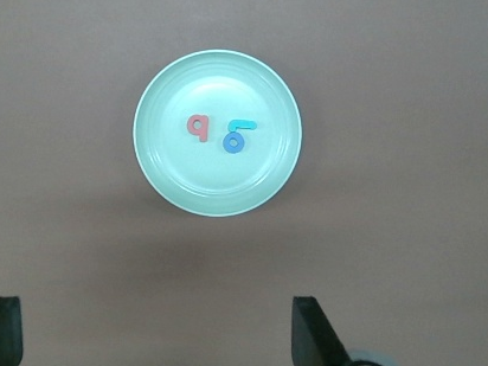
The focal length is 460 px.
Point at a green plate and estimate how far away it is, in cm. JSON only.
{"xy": [216, 122], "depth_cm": 55.8}
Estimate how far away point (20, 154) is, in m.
0.574
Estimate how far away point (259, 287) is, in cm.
58.1
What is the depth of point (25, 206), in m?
0.580
